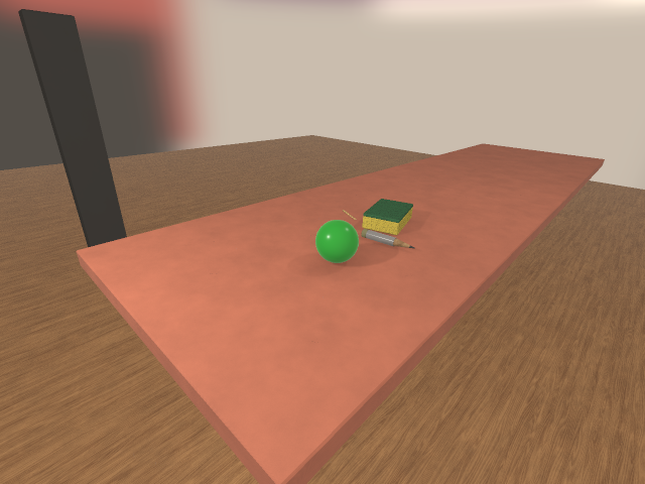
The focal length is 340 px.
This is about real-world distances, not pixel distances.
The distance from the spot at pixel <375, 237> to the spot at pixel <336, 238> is 13.2 centimeters.
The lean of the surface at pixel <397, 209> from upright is 90 deg.
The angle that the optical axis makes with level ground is 25 deg.
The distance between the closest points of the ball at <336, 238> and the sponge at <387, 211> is 11.2 centimeters.
